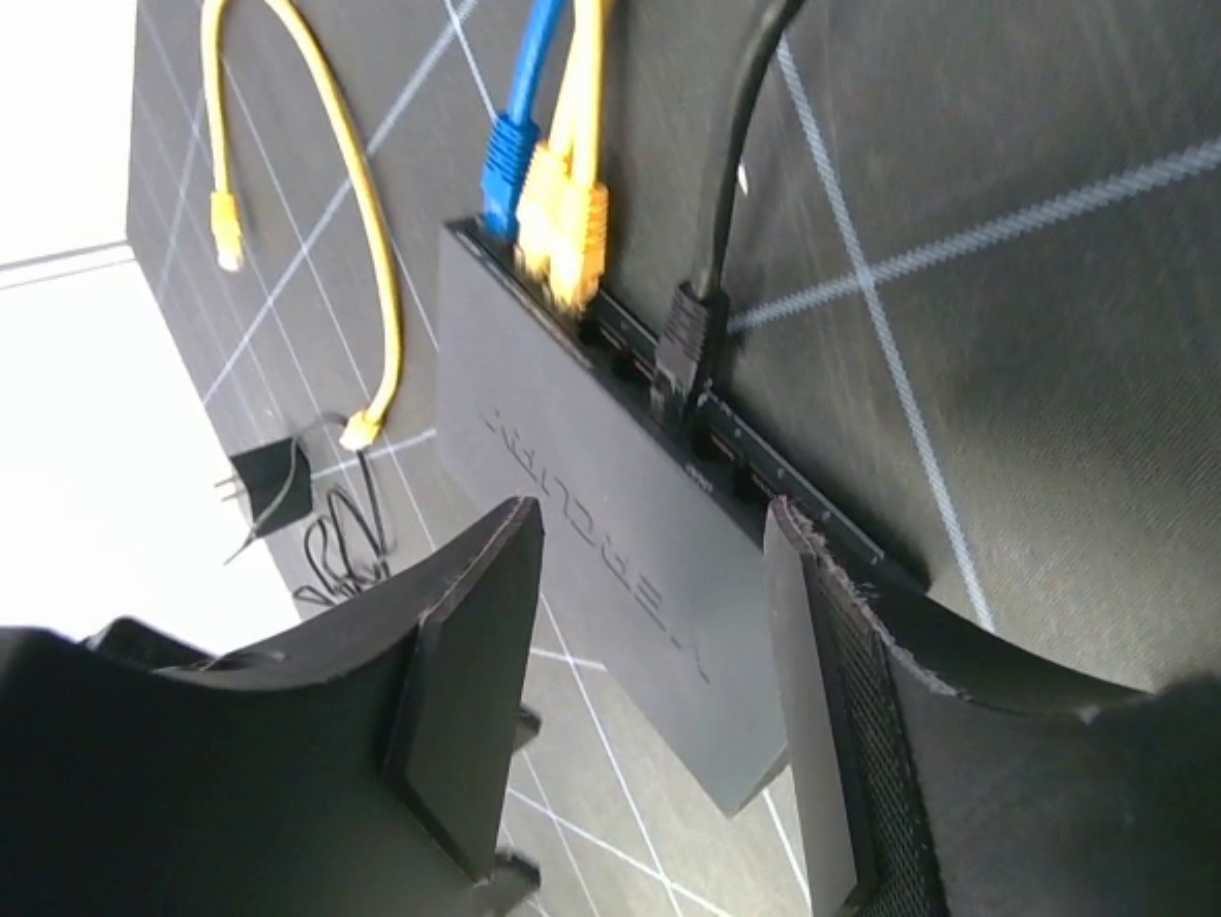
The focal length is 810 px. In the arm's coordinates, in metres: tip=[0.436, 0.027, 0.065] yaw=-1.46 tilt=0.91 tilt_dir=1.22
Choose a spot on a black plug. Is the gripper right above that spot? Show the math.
Black plug: at (683, 348)
Where the gripper would land: (826, 427)
Gap right in the image ≈ -0.027 m
Gap up in the image ≈ 0.015 m
Image right, in the arm's axes = (cos(yaw), sin(yaw)) = (cos(-1.46), sin(-1.46)) = (0.111, -0.994)
Image up, in the arm's axes = (-sin(yaw), cos(yaw)) = (0.994, 0.111)
Move = gap right · image right + gap up · image up = -0.027 · (0.111, -0.994) + 0.015 · (0.994, 0.111) = (0.012, 0.029) m
New position = tip + move = (0.436, 0.027) + (0.012, 0.029) = (0.448, 0.056) m
Length of the move = √(0.012² + 0.029²) = 0.031 m
Lined up (within 0.02 m)? 0.031 ≥ 0.02, so no
